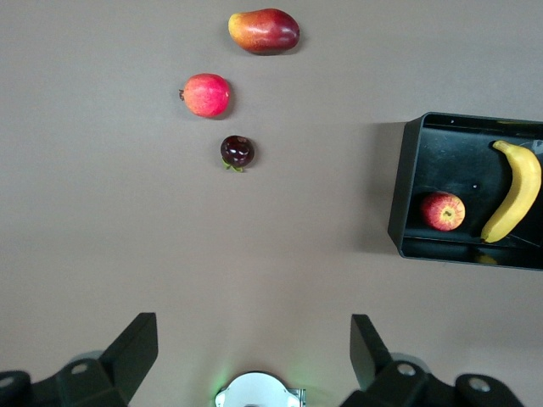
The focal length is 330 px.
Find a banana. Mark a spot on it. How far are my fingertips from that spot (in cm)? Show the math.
Where the fingertips would meet: at (253, 331), depth ≈ 16.4 cm
Banana: at (524, 164), depth ≈ 57.8 cm
Forward = object depth - fingertip depth = 57.8 - 16.4 = 41.4 cm
Right of the fingertips ≈ 45.5 cm
Down from the fingertips ≈ -13.7 cm
Distance = sqrt(forward^2 + right^2 + down^2) = sqrt(41.4^2 + 45.5^2 + (-13.7)^2) = 63.0 cm
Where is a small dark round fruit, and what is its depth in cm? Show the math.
Location: (236, 147)
Opposite edges: (221, 147), (253, 158)
Span in the image = sqrt((253 - 221)^2 + (158 - 147)^2) = 34 px
Physical span ≈ 6.0 cm
Distance = focal length * physical span / span in the image = 330 * 6.0 / 34 = 58.2 cm
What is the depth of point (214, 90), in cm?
55.3
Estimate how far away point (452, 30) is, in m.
0.574
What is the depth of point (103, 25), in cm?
60.0
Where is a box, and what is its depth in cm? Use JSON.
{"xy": [447, 154], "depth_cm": 61.6}
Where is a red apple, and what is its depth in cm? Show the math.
Location: (442, 208)
Opposite edges: (442, 192), (442, 230)
Span in the image = 230 - 192 = 38 px
Physical span ≈ 6.8 cm
Distance = focal length * physical span / span in the image = 330 * 6.8 / 38 = 59.1 cm
